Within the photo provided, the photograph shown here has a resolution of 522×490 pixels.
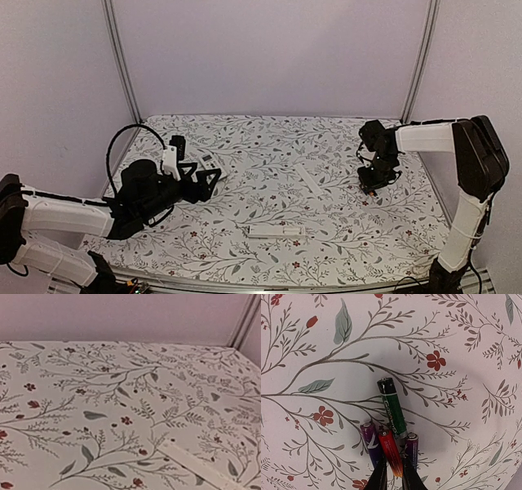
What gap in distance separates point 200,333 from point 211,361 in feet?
0.41

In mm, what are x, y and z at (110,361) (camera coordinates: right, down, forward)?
(-34, -52, 584)

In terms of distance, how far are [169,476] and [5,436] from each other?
19.8 centimetres

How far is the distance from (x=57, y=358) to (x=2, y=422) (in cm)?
19.0

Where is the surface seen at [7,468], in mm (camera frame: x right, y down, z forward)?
(-127, 77, 322)

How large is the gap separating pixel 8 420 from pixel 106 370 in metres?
0.21

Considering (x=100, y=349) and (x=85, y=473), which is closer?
(x=85, y=473)

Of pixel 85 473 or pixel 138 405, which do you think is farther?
pixel 138 405

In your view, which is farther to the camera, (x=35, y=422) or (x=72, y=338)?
(x=72, y=338)

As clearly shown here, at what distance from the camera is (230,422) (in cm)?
54.1

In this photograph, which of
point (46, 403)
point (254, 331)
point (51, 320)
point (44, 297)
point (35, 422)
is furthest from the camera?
point (254, 331)

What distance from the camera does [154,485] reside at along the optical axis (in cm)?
36.6

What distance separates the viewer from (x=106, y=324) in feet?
2.16

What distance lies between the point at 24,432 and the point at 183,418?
241mm

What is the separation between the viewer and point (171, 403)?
1.739 feet

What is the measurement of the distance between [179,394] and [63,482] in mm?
289

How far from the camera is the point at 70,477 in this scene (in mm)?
340

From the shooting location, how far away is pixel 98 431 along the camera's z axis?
0.42 meters

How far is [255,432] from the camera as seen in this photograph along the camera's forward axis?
53.5 centimetres

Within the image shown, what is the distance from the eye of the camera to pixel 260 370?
804mm

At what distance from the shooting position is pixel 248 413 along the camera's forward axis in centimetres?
58.7

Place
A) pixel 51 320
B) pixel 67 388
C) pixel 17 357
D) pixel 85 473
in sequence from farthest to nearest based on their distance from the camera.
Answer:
pixel 51 320 → pixel 17 357 → pixel 67 388 → pixel 85 473

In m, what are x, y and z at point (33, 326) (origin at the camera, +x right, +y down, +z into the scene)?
(-0.171, -0.117, 0.570)
